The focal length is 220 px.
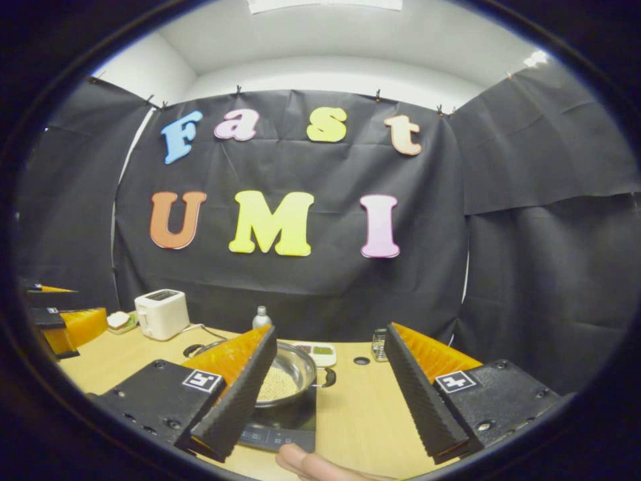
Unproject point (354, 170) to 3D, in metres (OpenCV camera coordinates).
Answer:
(0.153, -0.370, 0.936)

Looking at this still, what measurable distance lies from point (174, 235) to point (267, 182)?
1.741 feet

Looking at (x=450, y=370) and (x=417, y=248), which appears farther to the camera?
(x=417, y=248)

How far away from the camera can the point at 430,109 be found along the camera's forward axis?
96.7 centimetres

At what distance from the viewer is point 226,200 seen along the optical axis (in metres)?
0.906

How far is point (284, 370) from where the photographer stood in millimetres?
439

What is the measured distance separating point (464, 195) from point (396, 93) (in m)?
0.886

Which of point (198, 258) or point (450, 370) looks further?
point (198, 258)

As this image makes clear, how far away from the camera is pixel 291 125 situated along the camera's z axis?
966 millimetres

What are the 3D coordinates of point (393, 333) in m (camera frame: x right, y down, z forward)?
(0.049, 0.072, 0.128)

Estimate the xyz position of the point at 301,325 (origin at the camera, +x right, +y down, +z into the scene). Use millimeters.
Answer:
(-86, 415, 865)

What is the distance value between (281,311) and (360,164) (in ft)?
2.739

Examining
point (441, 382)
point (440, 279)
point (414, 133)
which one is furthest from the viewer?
point (414, 133)

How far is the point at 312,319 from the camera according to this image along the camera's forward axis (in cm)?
86.7

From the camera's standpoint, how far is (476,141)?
72.4 cm

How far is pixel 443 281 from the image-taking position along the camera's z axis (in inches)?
32.94

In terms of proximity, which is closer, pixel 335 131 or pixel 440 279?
pixel 440 279

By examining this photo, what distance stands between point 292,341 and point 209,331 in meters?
0.338

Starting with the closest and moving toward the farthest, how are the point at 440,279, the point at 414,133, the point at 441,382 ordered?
the point at 441,382 < the point at 440,279 < the point at 414,133

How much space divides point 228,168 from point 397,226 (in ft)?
2.773

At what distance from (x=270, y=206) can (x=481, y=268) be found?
0.977 meters

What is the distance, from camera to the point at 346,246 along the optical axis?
89.7 centimetres

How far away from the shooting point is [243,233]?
910 mm
